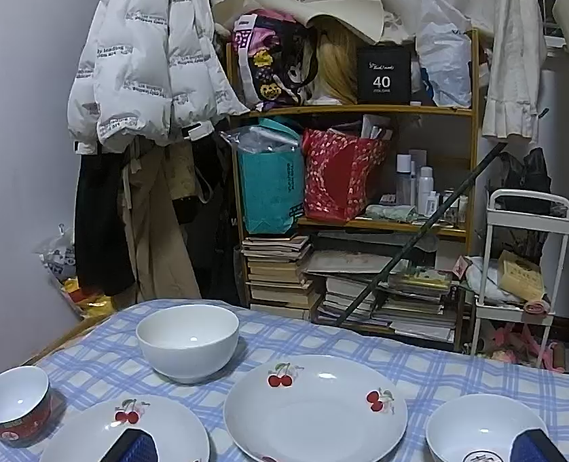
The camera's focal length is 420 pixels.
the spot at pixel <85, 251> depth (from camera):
120cm
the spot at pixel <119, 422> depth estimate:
41cm
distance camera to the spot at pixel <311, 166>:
117cm
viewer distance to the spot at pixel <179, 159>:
127cm
